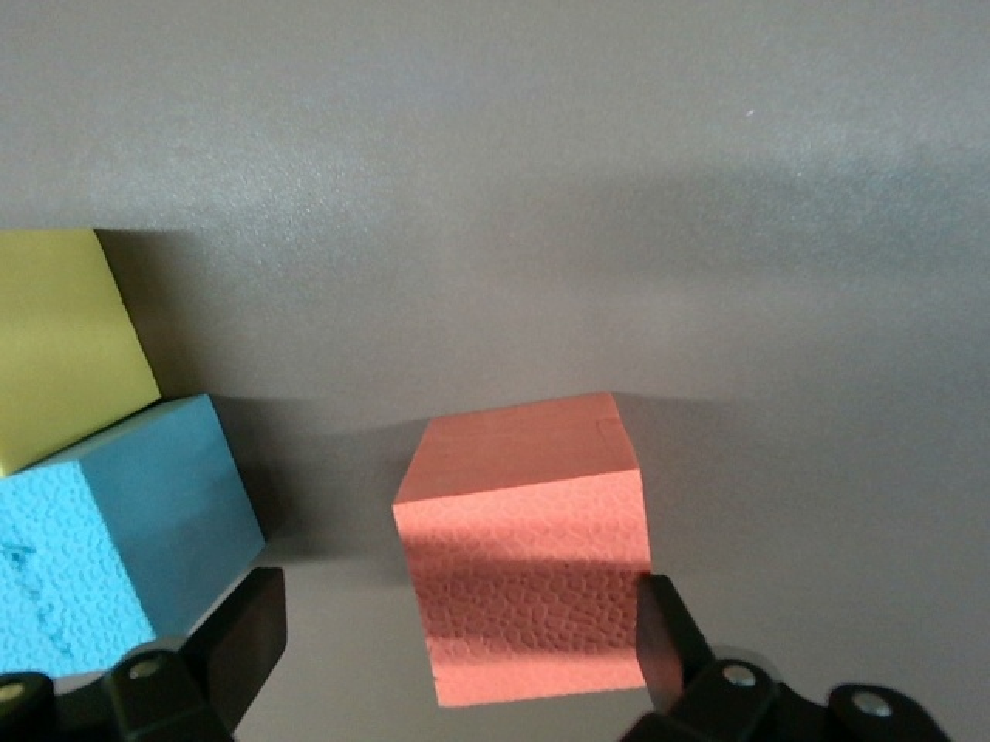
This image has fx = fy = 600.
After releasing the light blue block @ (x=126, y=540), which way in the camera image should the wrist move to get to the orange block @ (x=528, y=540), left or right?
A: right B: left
A
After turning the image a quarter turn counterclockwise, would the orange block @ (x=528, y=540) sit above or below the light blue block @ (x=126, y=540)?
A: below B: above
B
